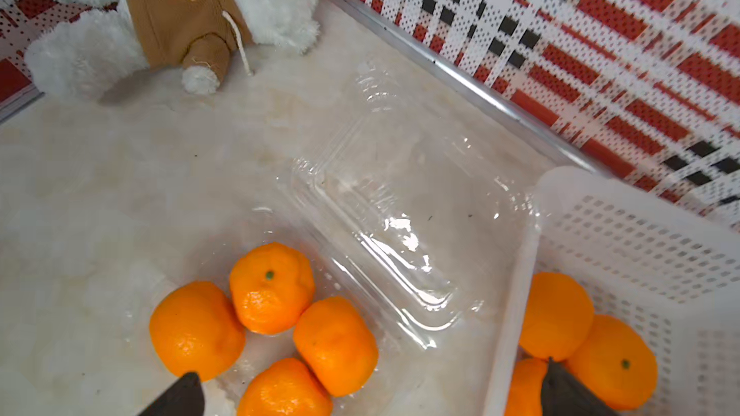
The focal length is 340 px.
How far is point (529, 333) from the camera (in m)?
0.297
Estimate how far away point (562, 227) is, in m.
0.348
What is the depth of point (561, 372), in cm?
9.1
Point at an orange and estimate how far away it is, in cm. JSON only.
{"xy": [285, 403], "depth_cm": 26.6}
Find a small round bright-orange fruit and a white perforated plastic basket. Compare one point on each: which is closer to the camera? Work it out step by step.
Small round bright-orange fruit: pixel (197, 331), depth: about 27.1 cm
White perforated plastic basket: pixel (736, 325), depth: about 32.4 cm
Compare the depths: 27.1 < 32.4
Answer: small round bright-orange fruit
